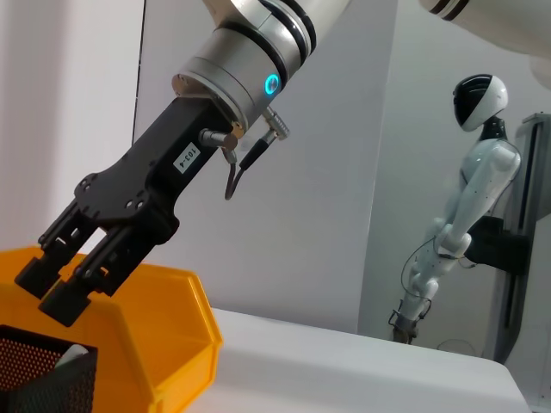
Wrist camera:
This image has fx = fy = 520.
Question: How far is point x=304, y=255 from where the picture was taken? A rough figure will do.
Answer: 82 cm.

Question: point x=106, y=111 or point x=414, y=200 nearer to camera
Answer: Point x=106, y=111.

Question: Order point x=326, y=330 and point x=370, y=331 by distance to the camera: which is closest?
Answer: Point x=326, y=330.

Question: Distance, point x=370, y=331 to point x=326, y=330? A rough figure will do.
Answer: 139 cm.

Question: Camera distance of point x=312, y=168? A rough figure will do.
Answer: 81 cm.

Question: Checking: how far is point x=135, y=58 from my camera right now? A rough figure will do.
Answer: 83 cm.

